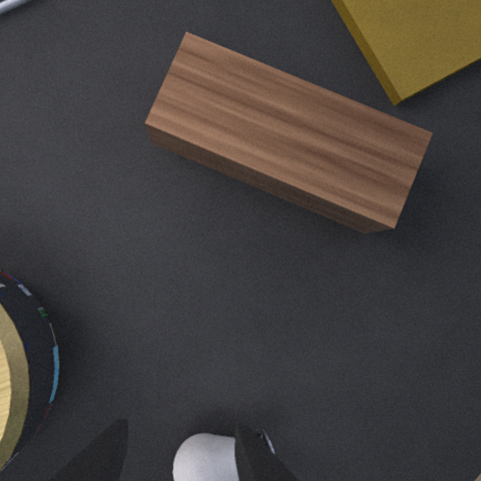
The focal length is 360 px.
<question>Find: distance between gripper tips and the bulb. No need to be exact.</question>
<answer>3 cm</answer>
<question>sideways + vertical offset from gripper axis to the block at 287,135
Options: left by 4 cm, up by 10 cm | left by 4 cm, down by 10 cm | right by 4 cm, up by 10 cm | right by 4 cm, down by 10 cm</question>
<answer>right by 4 cm, up by 10 cm</answer>
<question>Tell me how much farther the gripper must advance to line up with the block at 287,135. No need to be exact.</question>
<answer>2 cm</answer>
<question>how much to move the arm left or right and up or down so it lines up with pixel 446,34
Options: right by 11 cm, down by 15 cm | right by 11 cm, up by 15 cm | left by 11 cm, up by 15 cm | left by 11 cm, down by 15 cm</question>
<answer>right by 11 cm, up by 15 cm</answer>
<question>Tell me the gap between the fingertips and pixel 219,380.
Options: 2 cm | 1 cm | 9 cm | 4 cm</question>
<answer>4 cm</answer>
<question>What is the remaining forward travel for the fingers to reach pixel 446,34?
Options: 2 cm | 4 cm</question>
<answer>4 cm</answer>
